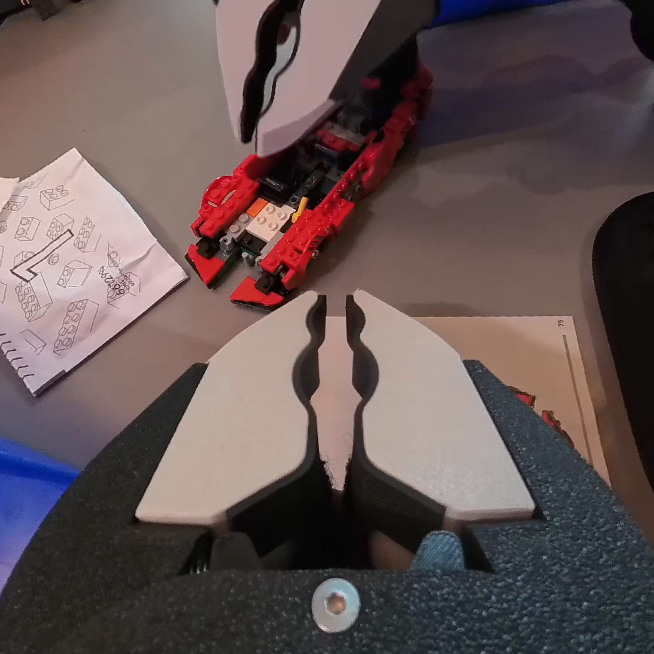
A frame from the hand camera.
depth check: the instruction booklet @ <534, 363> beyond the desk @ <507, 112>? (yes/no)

no

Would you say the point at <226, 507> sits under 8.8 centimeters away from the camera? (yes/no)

yes

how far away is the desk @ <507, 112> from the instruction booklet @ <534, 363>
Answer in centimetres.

16.7

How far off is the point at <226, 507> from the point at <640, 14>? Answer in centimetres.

28.6

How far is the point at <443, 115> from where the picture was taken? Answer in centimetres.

25.7

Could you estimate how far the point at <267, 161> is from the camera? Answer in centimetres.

22.8

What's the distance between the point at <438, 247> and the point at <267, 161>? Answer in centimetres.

10.7

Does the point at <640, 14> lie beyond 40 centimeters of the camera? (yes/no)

no

